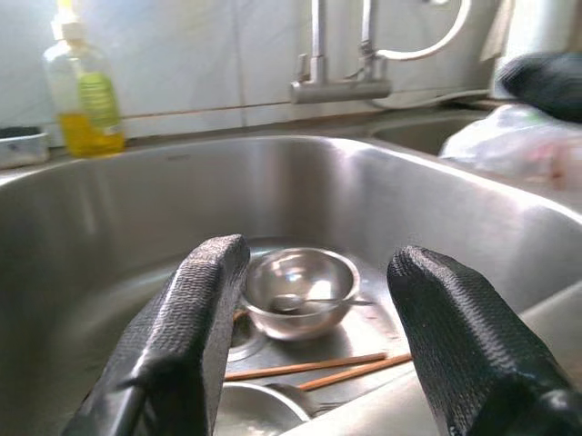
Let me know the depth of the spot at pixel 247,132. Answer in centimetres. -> 56
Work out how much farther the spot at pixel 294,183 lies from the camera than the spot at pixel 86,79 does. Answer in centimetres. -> 12
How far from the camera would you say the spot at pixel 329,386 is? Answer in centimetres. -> 38
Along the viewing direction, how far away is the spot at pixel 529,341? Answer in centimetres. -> 6
